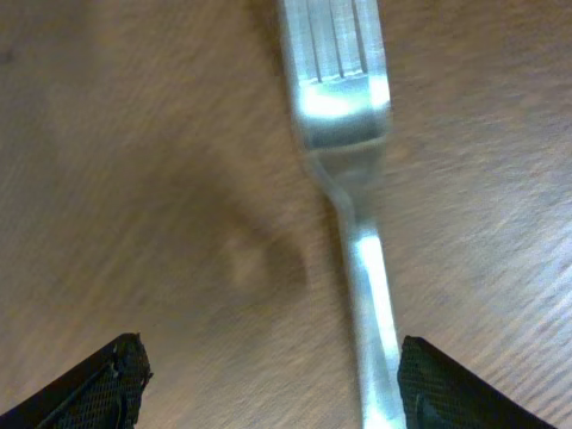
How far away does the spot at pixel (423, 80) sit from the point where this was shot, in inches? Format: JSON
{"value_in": 4.7}
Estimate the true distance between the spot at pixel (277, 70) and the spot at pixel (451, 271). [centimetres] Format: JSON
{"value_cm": 8.6}
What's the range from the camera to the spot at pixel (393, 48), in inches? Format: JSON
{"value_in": 4.7}
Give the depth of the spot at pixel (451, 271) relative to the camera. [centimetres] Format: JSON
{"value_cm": 12.8}
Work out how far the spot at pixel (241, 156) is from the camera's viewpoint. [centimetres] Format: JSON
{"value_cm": 12.9}
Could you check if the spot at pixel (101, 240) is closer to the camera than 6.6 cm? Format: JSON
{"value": false}
